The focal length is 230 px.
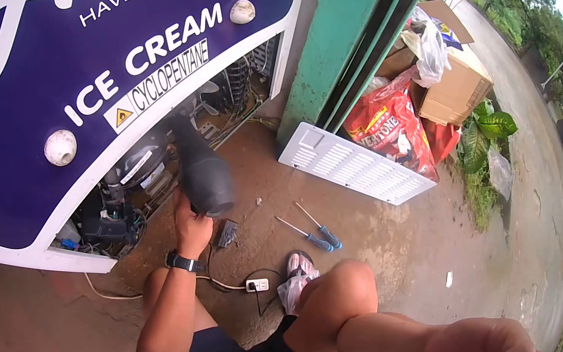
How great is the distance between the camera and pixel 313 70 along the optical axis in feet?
1.796

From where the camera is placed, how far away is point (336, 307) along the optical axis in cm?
35.7

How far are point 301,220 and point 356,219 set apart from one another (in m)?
0.256

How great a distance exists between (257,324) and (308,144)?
0.671m

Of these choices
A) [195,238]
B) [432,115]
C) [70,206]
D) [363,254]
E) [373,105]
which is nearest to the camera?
[70,206]

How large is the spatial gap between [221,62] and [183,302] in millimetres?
415

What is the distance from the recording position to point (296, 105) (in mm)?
694

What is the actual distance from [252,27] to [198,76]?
0.122 m

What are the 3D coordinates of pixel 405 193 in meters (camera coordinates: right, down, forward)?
(0.553, 0.077, 0.933)

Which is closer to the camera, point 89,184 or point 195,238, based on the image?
point 89,184

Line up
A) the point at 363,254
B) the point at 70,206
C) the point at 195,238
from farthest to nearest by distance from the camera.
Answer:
the point at 363,254
the point at 195,238
the point at 70,206

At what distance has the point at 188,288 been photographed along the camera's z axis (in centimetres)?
36.3

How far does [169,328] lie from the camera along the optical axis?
303mm

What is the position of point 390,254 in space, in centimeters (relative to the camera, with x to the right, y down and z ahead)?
(49.7, 35.1, 93.7)

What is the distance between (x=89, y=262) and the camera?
305 millimetres

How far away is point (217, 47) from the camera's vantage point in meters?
0.293

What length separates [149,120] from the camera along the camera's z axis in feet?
0.911

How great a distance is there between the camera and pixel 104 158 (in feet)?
0.784

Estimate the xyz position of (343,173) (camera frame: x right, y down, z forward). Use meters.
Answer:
(0.244, -0.008, 0.902)

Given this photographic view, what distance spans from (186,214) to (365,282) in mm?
346

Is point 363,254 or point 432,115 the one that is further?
point 363,254

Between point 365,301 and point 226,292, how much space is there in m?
0.547

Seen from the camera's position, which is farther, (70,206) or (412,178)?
(412,178)
